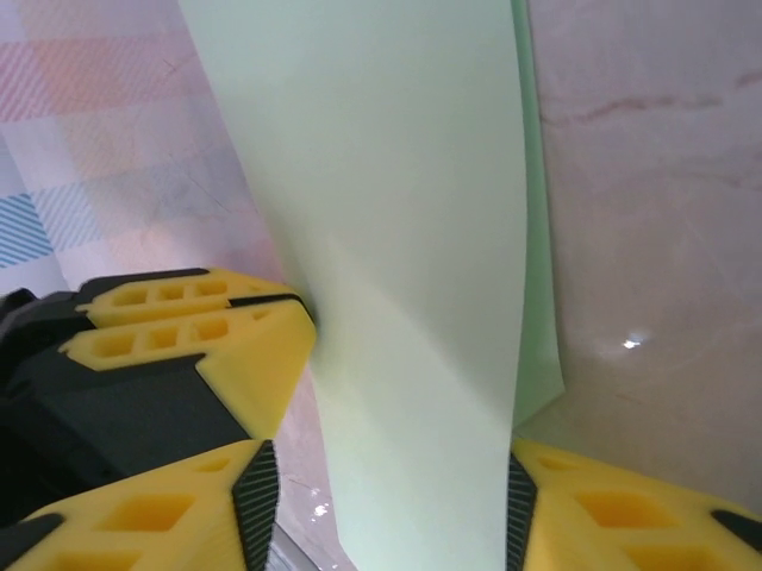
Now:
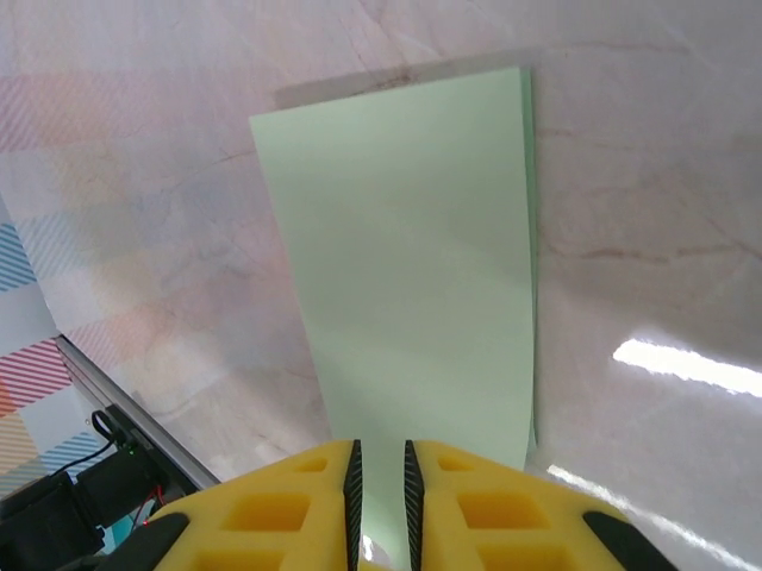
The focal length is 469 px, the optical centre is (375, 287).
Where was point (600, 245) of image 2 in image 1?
[609, 95]
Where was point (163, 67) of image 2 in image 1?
out of view
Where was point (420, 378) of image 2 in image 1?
[385, 329]
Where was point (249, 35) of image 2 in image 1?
out of view
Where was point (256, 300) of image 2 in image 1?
[219, 246]
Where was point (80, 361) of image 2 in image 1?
hidden
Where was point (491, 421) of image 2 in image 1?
[468, 383]
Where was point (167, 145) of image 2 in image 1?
[121, 70]
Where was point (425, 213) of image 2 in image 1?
[374, 95]
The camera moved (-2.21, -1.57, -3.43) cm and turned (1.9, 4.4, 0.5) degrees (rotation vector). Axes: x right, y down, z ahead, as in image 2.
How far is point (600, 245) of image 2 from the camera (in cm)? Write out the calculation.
Match in image 1: (609, 95)
Lens distortion: small
Without the rotation = (609, 95) rotated by (-1.9, -4.4, -0.5) degrees = (561, 117)
Disparity in y = 117 − 245 = -128 px
Pixels from centre = 117 − 287 = -170 px
Depth = (focal length × move down − pixels from centre × move ahead) / disparity = (469 × (-1.57) − (-170) × (-3.43)) / (-128) = (-736.33 − 583.1) / (-128) = -1319.43 / (-128) = 10.3 cm
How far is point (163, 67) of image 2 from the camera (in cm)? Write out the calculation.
Match in image 1: out of view, so can't triangulate
Depth ≈ 19.9 cm
